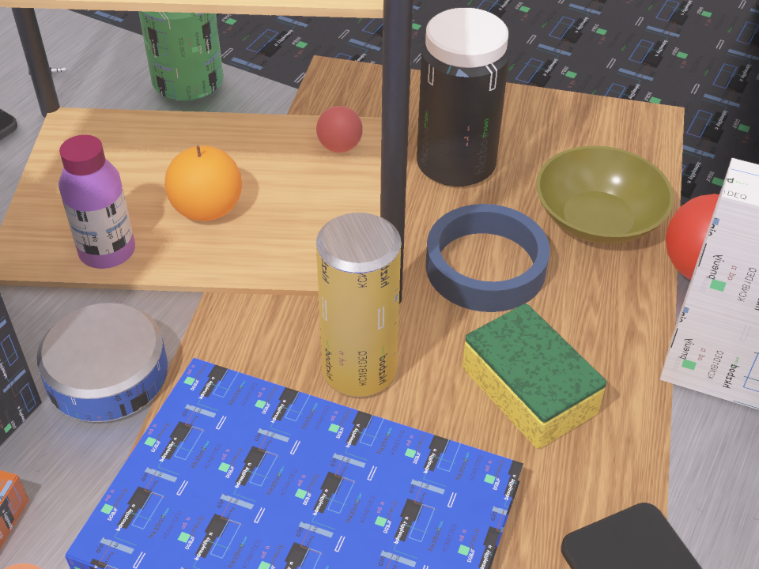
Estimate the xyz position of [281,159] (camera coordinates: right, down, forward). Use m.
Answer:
(-0.084, -0.108, 0.893)

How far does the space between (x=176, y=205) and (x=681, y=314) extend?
1.276 feet

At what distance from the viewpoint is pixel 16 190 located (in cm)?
86.2

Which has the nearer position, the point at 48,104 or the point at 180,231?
the point at 180,231

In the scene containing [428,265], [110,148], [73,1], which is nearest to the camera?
[73,1]

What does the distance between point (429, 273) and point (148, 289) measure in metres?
0.22

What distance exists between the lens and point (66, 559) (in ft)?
2.04

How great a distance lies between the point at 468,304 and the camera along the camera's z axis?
2.565 feet

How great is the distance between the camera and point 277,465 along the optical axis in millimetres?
663

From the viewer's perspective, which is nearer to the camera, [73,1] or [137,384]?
[73,1]

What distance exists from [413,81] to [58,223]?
0.35 m

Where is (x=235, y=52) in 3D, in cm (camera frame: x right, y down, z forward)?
(-32.5, -52.2, 234.0)

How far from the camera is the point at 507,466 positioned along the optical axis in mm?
664

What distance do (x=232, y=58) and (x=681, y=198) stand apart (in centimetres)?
102.3

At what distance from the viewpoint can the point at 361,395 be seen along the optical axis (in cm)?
72.1

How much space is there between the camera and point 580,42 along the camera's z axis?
2.38m

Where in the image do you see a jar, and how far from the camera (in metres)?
[462, 96], 0.804 metres

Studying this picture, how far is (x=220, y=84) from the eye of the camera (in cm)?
96.4
